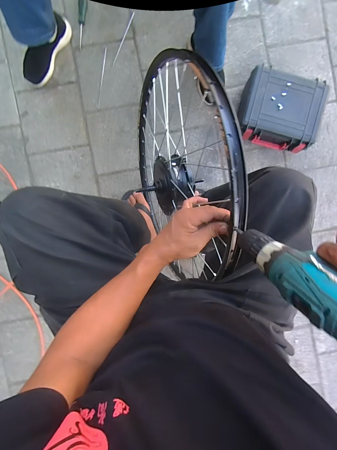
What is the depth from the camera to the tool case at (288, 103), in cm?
77.3
